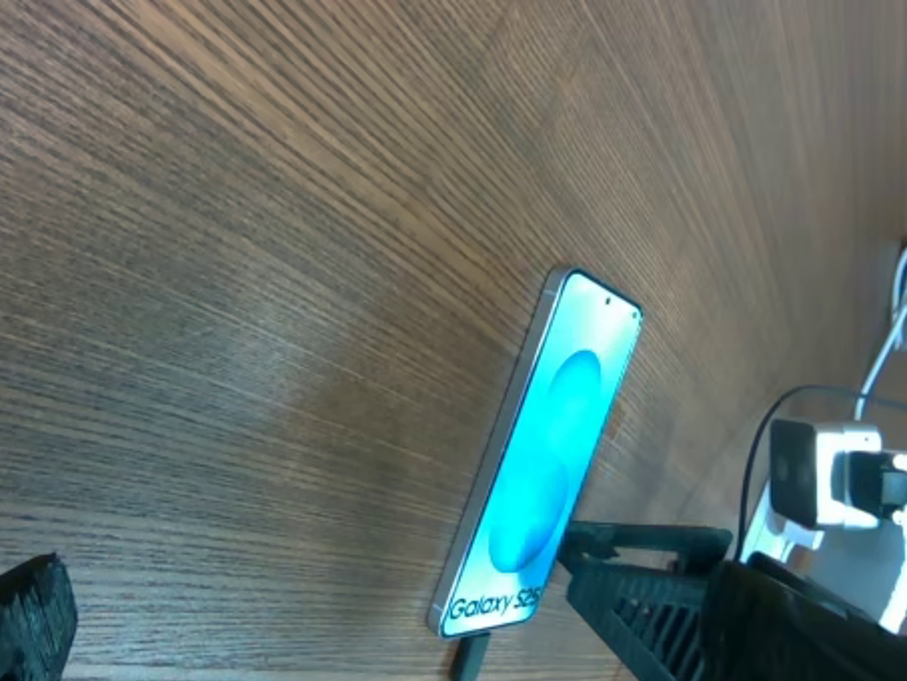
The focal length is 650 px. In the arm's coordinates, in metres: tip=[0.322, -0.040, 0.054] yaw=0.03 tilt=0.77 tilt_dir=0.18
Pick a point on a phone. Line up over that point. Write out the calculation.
Phone: pixel (585, 329)
Where the gripper would land: (168, 430)
Error right in the picture ≈ 0.163 m
Error up in the picture ≈ -0.008 m, after correcting for the viewing angle (in raw pixels, the point is above the landing spot)
Picture right, in the arm's axes = (cos(yaw), sin(yaw)) = (cos(0.03), sin(0.03)) = (1.000, 0.030)
Picture up, in the arm's axes = (-sin(yaw), cos(yaw)) = (-0.030, 1.000)
Move = error right × picture right + error up × picture up = 0.163 × (1.000, 0.030) + (-0.008) × (-0.030, 1.000) = (0.163, -0.003) m
Goal = tip + move = (0.322, -0.040) + (0.163, -0.003) = (0.485, -0.043) m
Distance to move = √(0.163² + (-0.003)²) = 0.163 m
Lined up before the move (within 0.02 m)? 0.163 ≥ 0.02, so no
